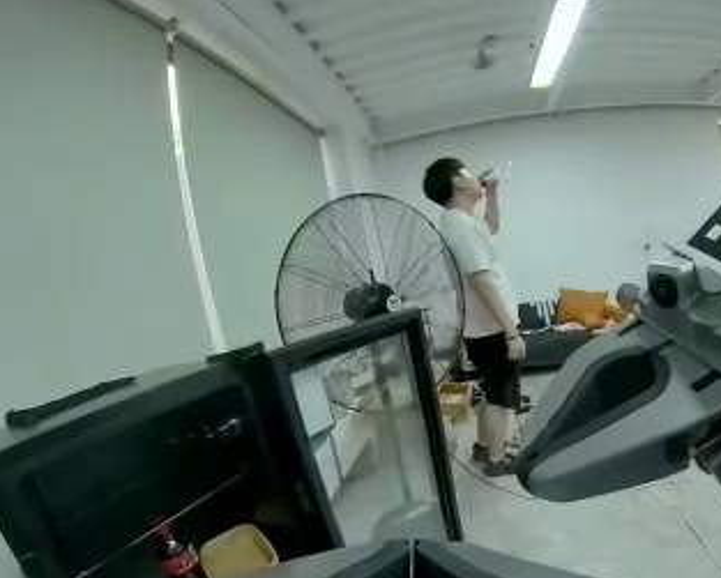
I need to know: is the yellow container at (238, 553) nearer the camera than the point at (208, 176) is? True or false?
true
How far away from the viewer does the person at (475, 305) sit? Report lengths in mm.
Somewhere near 1477 mm.
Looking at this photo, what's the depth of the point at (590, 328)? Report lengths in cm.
Close to 292.9 cm.
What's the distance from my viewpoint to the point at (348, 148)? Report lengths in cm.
Maybe 347.6 cm.
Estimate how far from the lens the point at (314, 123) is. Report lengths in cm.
Depth: 322.5 cm.
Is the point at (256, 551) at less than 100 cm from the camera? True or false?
true
